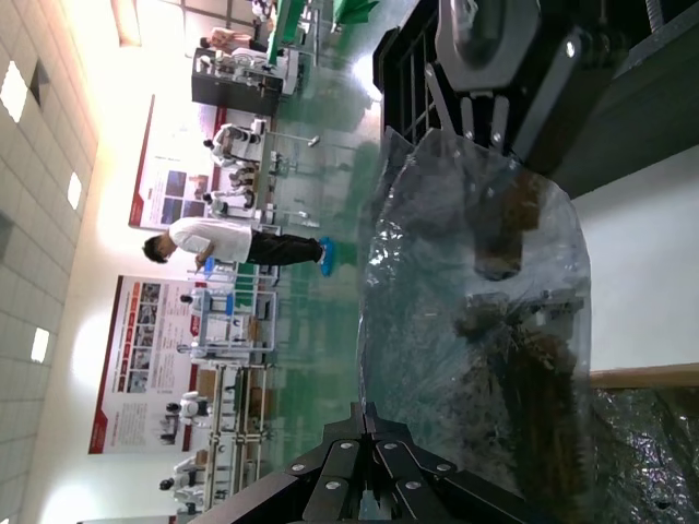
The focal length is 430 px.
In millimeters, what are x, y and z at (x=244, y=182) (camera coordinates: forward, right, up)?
(4881, -1167, 881)

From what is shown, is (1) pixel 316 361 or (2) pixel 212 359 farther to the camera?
(2) pixel 212 359

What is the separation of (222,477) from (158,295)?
8.574 feet

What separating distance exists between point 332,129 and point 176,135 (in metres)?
3.450

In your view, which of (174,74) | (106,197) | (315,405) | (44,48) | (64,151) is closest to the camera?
(315,405)

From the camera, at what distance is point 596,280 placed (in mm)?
454

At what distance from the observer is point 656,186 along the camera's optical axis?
40.3 centimetres

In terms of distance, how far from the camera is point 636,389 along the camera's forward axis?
0.357 metres

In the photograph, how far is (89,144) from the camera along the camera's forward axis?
6.197 metres

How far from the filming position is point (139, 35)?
6.900 metres

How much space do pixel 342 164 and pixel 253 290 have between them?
2.647 metres

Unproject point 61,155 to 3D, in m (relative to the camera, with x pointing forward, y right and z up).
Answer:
(5.481, -3.683, 1.353)

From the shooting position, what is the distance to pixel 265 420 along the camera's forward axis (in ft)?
18.284

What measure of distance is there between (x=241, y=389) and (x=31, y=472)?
2856 mm

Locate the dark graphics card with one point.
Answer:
(524,361)

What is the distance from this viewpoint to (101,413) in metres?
5.693

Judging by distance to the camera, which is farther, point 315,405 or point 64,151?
point 64,151

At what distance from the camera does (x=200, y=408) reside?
18.576ft
